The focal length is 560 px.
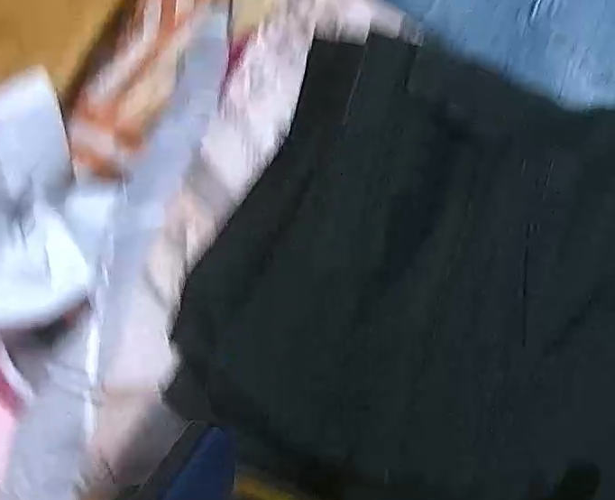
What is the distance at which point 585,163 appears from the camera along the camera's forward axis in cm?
23.4

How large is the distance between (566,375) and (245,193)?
5.25 inches

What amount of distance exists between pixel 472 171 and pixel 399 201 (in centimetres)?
3.9

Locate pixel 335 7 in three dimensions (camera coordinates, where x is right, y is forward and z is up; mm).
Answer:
(8, 244, 113)

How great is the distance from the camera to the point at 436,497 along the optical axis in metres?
0.159

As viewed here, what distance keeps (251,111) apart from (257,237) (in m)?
0.063

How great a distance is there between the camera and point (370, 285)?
191 millimetres

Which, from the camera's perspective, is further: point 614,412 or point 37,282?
point 37,282

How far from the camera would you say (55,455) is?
0.651 feet

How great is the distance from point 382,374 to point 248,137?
11.4 cm

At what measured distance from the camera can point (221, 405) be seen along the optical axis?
17.5 cm

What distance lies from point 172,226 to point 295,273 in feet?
0.200

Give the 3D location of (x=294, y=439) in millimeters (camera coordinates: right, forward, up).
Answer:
(-6, 169, -59)

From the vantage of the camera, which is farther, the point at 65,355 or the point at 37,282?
the point at 37,282

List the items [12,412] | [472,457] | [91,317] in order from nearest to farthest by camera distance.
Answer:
1. [472,457]
2. [91,317]
3. [12,412]

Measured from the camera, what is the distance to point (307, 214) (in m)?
0.204

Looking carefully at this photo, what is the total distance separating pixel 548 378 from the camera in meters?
0.174

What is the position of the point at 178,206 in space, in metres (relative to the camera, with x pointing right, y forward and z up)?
(-0.053, 0.221, 0.018)

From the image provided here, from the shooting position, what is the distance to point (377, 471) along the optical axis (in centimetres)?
16.4

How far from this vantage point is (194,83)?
318 millimetres

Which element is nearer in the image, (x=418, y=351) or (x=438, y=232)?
(x=418, y=351)

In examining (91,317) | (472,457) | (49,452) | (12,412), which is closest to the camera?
(472,457)

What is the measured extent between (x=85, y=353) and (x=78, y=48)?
0.186 meters
